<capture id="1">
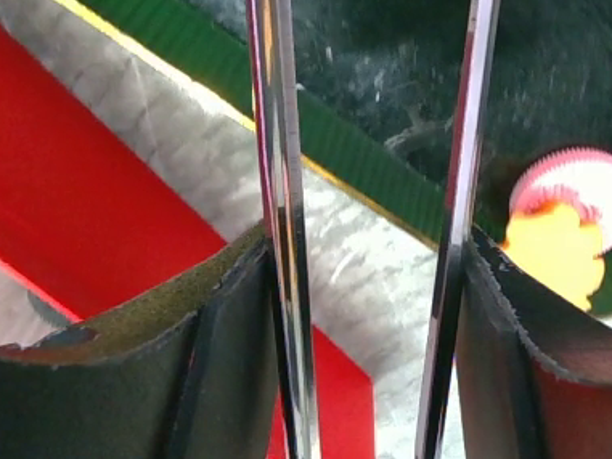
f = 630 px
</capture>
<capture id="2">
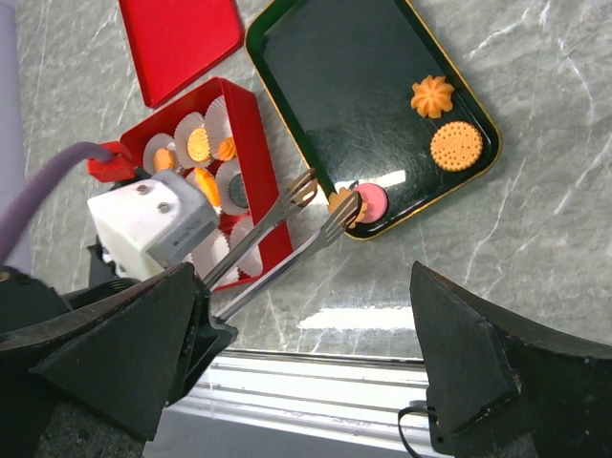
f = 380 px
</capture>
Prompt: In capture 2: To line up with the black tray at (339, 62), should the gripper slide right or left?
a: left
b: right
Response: b

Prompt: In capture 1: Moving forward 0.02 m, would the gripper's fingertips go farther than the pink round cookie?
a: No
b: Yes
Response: a

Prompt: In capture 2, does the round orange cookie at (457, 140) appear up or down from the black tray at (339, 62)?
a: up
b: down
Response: b

